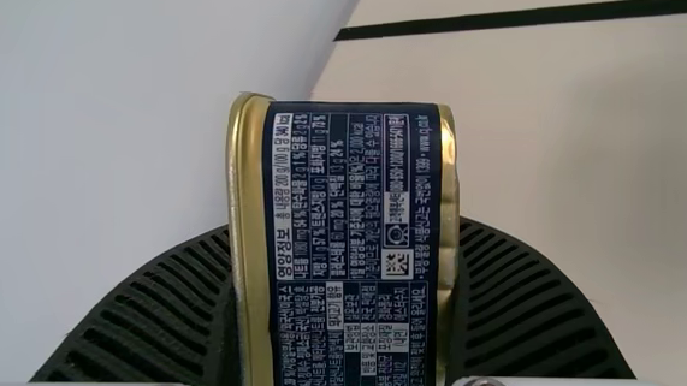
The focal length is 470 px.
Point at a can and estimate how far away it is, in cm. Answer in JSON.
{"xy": [343, 188], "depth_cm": 9.7}
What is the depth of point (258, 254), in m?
0.098
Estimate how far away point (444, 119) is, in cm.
9.8
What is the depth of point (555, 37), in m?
0.469
